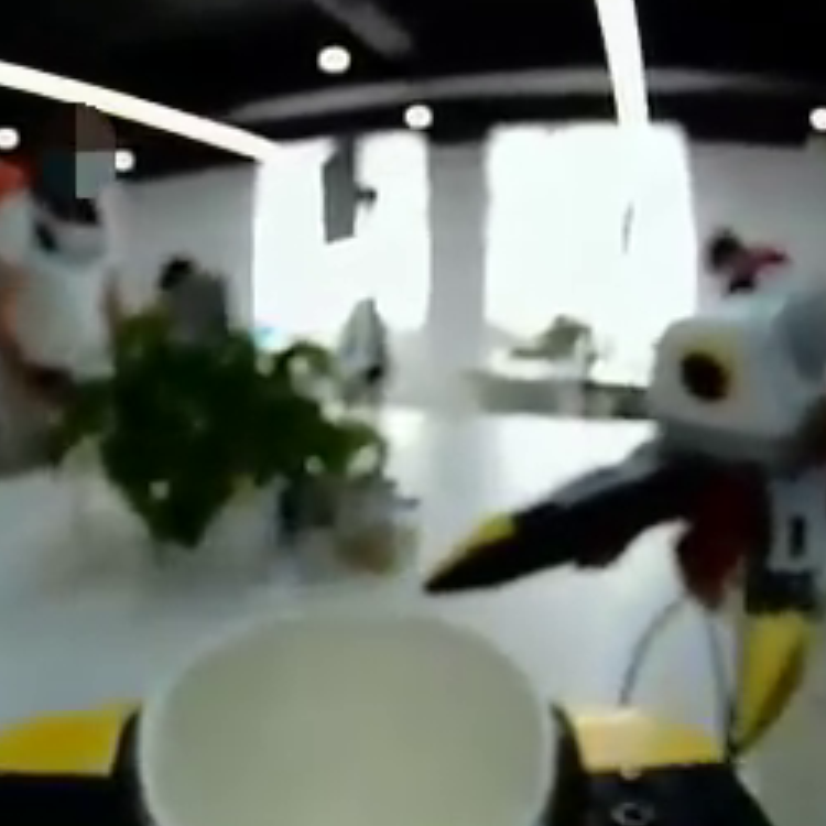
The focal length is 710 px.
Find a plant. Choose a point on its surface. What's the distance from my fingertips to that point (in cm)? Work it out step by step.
Where the fingertips would meet: at (307, 683), depth: about 12.4 cm
Plant: at (199, 424), depth: about 73.3 cm
Forward = object depth - fingertip depth = 73.3 - 12.4 = 60.9 cm
Right of the fingertips: about -12.4 cm
Down from the fingertips: about -3.7 cm
Total distance = sqrt(forward^2 + right^2 + down^2) = sqrt(60.9^2 + (-12.4)^2 + (-3.7)^2) = 62.3 cm
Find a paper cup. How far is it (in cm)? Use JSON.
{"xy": [345, 771], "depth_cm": 9.5}
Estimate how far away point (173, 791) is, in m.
0.086
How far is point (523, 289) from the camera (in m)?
5.106
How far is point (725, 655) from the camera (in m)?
0.580
